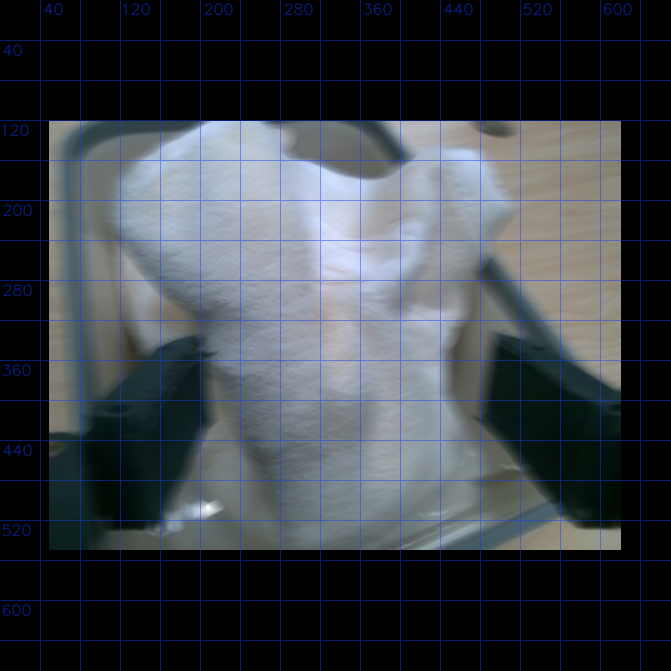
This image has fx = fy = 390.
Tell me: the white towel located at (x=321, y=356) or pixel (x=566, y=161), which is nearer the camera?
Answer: The white towel located at (x=321, y=356)
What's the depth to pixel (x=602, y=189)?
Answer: 0.438 m
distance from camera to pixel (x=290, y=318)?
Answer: 0.114 m
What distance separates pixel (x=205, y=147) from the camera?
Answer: 0.120 m
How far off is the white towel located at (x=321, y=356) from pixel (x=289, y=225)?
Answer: 0.042 m
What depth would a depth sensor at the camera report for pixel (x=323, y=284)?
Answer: 0.137 m
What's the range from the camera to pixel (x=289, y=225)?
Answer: 0.121 m
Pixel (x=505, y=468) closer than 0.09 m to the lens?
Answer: Nope
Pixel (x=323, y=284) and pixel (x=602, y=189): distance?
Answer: 0.442 m
